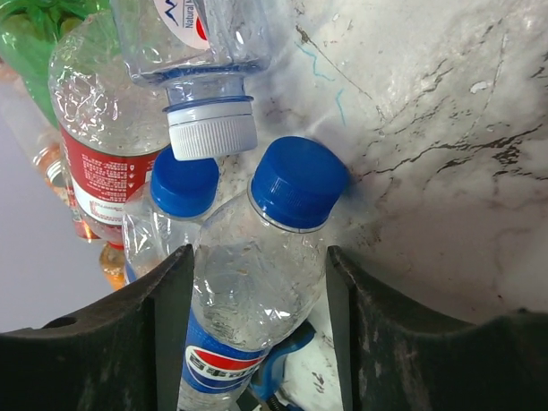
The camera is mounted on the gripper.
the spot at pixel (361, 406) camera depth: 8.5 centimetres.
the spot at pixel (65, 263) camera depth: 71.0 centimetres.
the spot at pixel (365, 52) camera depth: 10.2 centimetres.
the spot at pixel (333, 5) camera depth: 10.4 centimetres.
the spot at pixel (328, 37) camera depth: 10.9 centimetres.
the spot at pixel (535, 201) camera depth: 8.3 centimetres.
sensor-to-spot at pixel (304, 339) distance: 19.3 centimetres.
